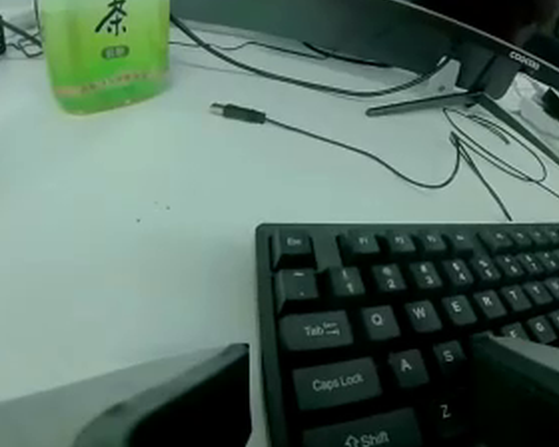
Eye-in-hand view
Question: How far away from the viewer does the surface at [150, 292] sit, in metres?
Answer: 0.139 m

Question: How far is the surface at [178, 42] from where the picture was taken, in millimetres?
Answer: 359 mm

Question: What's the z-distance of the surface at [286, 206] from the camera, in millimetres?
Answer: 185 mm

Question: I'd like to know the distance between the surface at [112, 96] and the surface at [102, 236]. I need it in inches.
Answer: 5.1 in

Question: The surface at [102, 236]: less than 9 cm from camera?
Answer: no

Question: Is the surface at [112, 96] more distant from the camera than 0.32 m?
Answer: no

